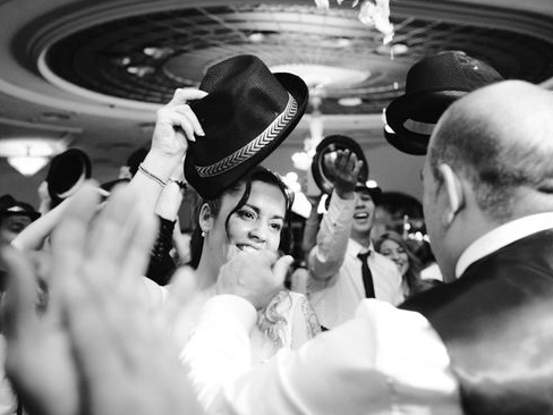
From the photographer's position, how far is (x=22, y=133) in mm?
13273

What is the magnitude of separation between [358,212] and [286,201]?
2.65 m

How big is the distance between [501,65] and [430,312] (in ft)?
30.4

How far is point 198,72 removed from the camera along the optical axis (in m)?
10.2

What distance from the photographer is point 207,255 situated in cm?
262

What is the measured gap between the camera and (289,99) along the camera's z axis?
2.19 m

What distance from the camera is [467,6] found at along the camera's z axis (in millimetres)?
7572

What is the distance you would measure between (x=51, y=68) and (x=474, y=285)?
8966mm

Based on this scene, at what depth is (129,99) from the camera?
11180 millimetres

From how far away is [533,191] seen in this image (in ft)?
4.07

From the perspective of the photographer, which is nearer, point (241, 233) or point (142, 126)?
point (241, 233)

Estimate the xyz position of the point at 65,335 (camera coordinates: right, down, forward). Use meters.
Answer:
(-0.17, 0.10, 0.58)

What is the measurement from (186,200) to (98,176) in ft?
45.9

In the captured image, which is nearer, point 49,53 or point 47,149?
point 49,53

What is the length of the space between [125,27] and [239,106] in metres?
6.45

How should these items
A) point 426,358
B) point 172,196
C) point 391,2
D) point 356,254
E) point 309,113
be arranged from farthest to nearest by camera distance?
point 309,113
point 391,2
point 356,254
point 172,196
point 426,358

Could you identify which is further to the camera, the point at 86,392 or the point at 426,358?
the point at 426,358

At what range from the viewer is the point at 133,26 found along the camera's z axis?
806 centimetres

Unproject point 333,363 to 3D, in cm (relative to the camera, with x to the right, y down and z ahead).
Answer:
(9, 24, 111)

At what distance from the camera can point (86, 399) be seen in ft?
1.81

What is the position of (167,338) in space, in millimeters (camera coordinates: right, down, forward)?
(-92, 110, 608)

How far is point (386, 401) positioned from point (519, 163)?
0.46 metres

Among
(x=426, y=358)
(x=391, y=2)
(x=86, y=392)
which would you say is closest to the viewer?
(x=86, y=392)
